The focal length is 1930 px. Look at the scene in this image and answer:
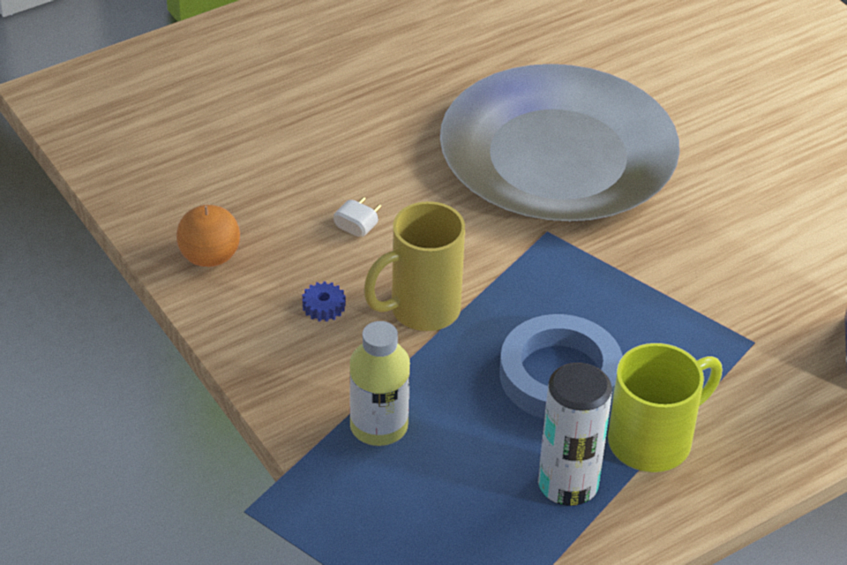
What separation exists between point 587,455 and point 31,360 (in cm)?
132.9

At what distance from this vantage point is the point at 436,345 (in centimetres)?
181.5

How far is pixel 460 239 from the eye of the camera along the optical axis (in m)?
1.77

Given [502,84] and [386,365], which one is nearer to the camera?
[386,365]

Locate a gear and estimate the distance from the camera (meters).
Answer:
(324,301), 1.836 meters

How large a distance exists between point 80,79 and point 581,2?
572 millimetres

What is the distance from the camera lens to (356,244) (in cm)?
191.1

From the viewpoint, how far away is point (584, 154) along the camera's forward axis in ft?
6.59

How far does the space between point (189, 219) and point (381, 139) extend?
0.865 feet

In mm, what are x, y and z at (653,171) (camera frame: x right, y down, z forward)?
(235, -113, 1976)

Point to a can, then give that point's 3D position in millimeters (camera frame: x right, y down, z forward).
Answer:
(574, 433), at (126, 126, 1610)

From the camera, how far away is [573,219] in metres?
1.91

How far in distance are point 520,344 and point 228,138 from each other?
0.43 meters

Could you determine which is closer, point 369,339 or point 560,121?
point 369,339

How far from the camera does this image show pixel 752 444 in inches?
68.51

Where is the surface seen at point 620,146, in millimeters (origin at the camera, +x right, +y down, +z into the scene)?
(206, -142, 2020)

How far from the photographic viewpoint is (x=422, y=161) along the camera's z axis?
6.566ft

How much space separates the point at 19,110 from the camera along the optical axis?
2.04m

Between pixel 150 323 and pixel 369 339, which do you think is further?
pixel 150 323
